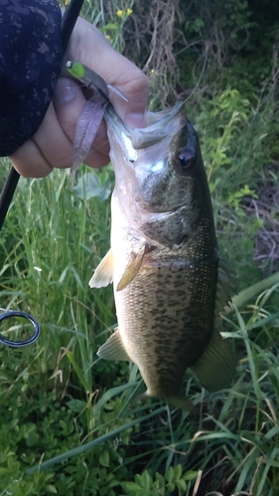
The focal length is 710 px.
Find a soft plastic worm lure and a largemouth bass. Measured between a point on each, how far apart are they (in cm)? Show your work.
Soft plastic worm lure: pixel (89, 110), depth ≈ 46.7 cm
Largemouth bass: pixel (164, 259), depth ≈ 54.5 cm
Gap across the image ≈ 11.1 cm
Depth gap = 54.5 - 46.7 = 7.8 cm
Straight-line distance = sqrt(gap across the image^2 + depth gap^2) = sqrt(11.1^2 + 7.8^2) = 13.6 cm
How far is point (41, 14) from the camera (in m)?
0.455
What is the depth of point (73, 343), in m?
0.717
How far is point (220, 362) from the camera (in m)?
0.588
